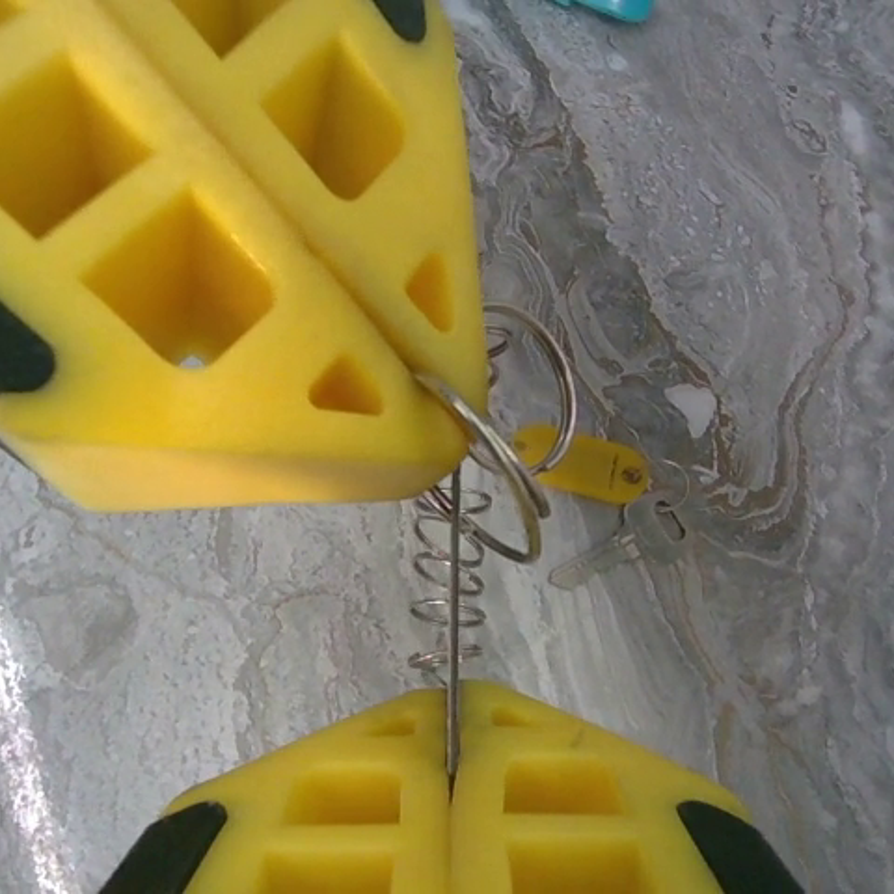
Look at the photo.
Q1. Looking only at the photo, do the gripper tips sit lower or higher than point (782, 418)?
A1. Lower.

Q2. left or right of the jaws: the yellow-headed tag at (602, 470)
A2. Right.

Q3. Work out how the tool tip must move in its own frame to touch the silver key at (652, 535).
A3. Right: 7.1cm, then down: 6.1cm, then forward: 14.2cm.

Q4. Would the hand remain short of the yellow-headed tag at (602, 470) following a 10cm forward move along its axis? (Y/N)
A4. Y.

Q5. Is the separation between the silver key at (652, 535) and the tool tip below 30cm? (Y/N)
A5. Y.

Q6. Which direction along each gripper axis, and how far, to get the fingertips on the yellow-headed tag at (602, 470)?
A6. Right: 5.5cm, then down: 4.3cm, then forward: 15.5cm.

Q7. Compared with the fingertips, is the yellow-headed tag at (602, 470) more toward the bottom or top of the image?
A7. Top.

